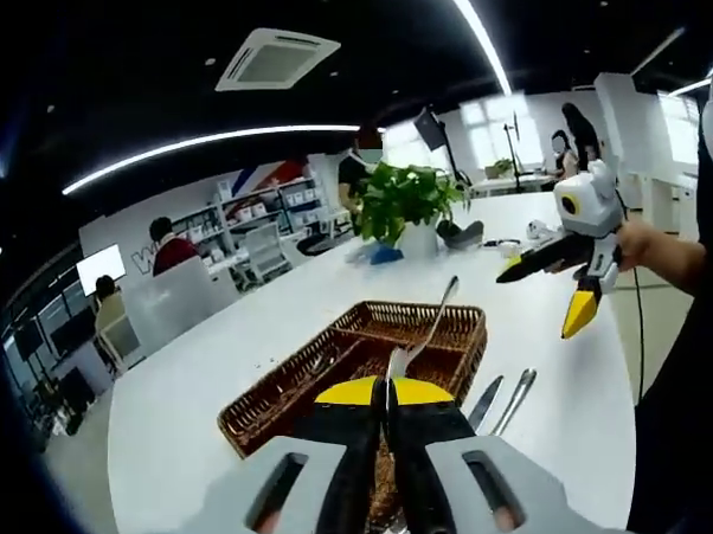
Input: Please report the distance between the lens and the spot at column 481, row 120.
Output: About 368 centimetres
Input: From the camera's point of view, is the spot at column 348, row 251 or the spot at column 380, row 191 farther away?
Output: The spot at column 348, row 251
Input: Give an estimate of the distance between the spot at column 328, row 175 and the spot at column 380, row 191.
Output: About 485 centimetres
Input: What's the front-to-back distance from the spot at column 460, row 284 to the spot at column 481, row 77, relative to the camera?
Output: About 235 centimetres
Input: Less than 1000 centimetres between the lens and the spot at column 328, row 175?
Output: Yes
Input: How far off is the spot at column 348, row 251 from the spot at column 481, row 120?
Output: About 434 centimetres
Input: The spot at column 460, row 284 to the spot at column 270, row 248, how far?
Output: About 242 centimetres
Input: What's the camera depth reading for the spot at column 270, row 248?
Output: About 263 centimetres
